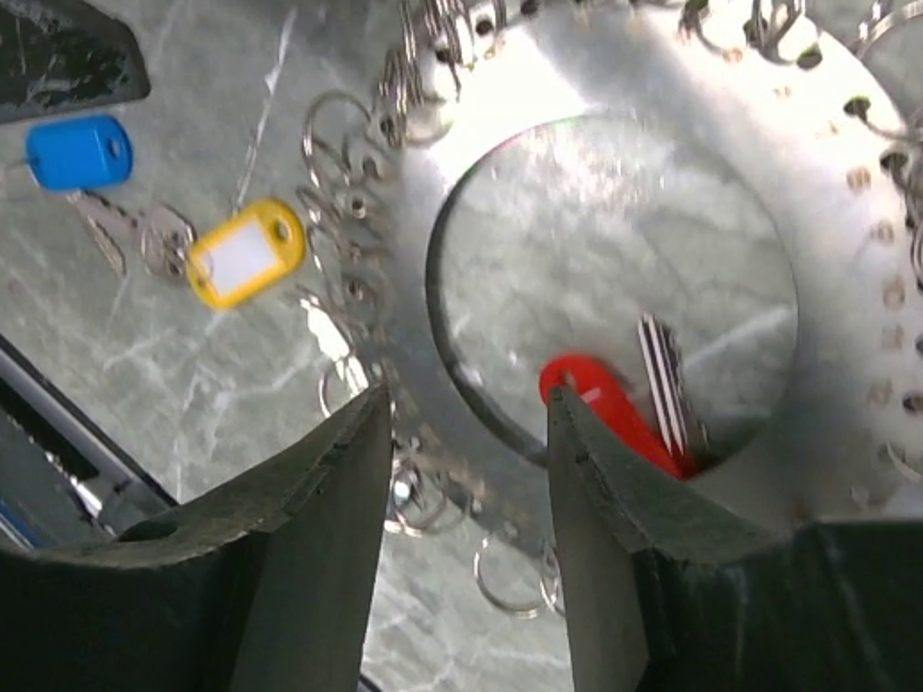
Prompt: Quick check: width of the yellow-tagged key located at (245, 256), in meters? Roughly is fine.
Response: It measures about 0.02 meters.

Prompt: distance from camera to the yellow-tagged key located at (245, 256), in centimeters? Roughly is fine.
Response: Estimated at 20 centimeters.

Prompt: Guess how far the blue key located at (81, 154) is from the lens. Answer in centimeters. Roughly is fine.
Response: About 22 centimeters from the camera.

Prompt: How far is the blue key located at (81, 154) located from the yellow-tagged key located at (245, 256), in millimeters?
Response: ~72 millimeters

